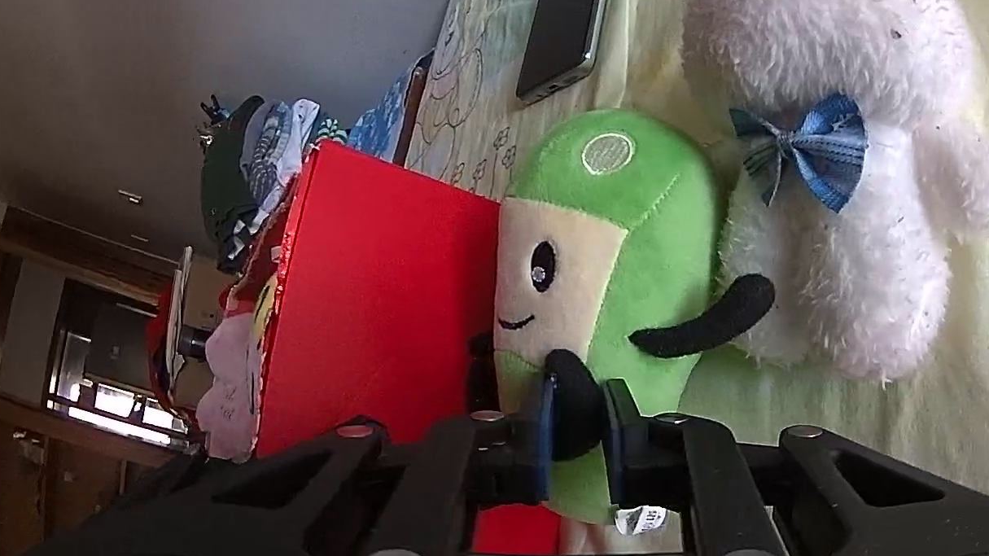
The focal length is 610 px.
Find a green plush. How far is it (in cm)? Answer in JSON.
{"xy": [612, 216], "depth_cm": 15.7}
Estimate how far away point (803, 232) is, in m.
0.14
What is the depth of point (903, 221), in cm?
12.1
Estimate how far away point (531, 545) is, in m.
0.22
